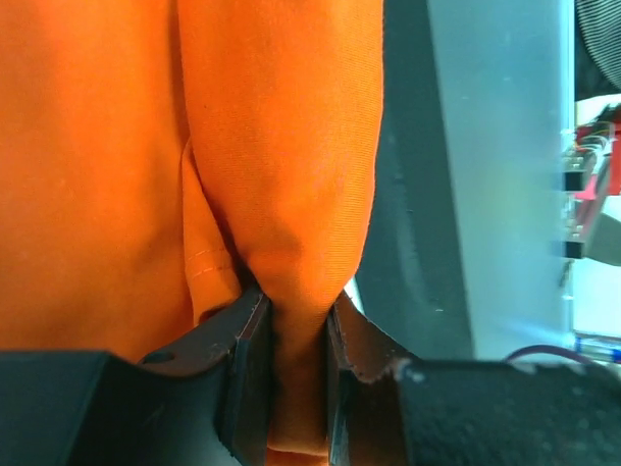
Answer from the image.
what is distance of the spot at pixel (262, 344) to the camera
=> 0.08 meters
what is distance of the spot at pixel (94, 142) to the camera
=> 0.11 meters
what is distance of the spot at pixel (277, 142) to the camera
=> 0.11 meters
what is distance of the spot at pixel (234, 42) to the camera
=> 0.11 meters
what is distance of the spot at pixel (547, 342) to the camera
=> 0.65 meters
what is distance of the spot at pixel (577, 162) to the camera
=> 0.63 meters
